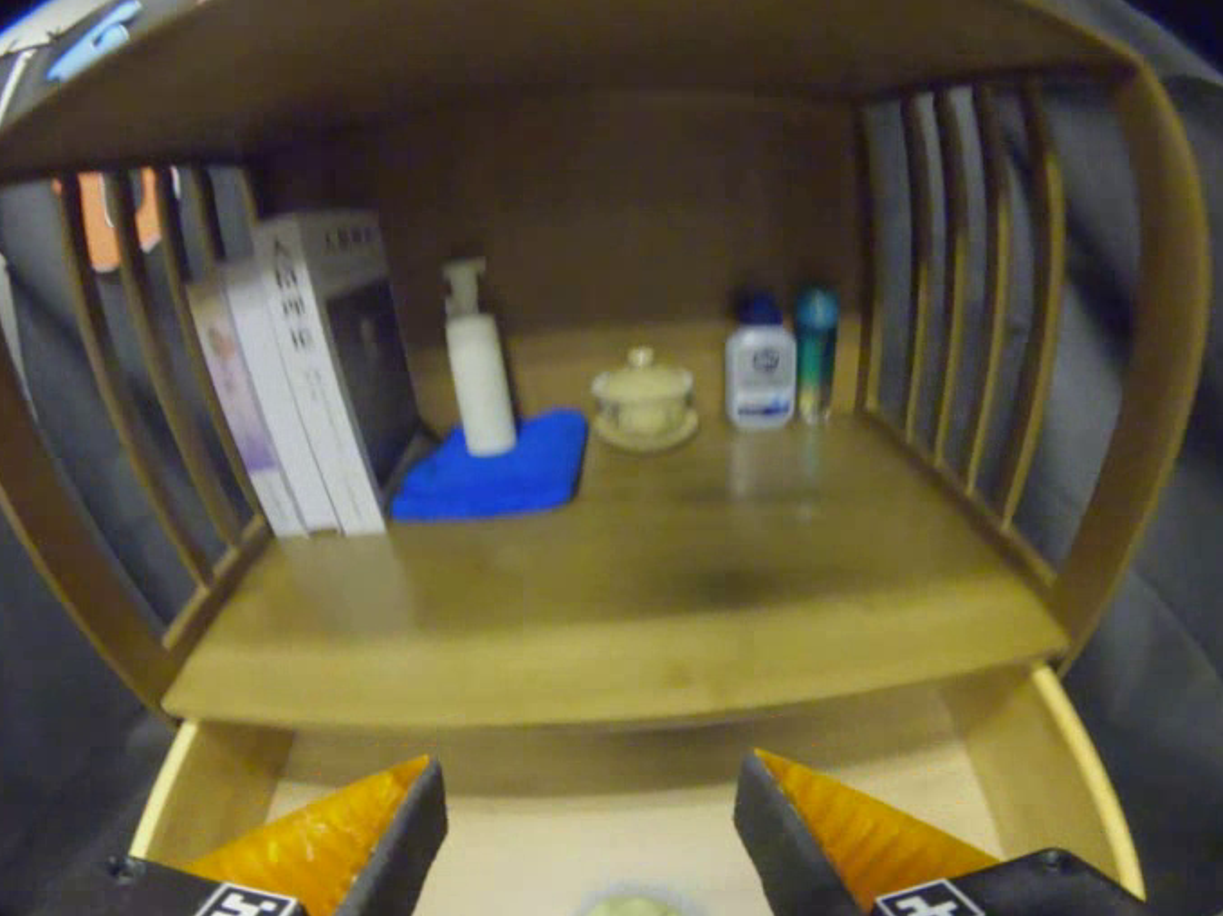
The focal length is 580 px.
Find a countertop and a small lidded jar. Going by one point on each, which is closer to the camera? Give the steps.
Countertop: at (653, 603), depth ≈ 30.4 cm
Small lidded jar: at (644, 395), depth ≈ 42.8 cm
Depths: 30.4 < 42.8
Closer: countertop
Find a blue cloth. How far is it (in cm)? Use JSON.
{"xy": [493, 469], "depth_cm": 43.0}
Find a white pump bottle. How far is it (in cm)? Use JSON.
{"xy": [480, 359], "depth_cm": 44.1}
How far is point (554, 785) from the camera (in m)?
0.328
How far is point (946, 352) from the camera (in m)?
0.340
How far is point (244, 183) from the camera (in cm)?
33.2
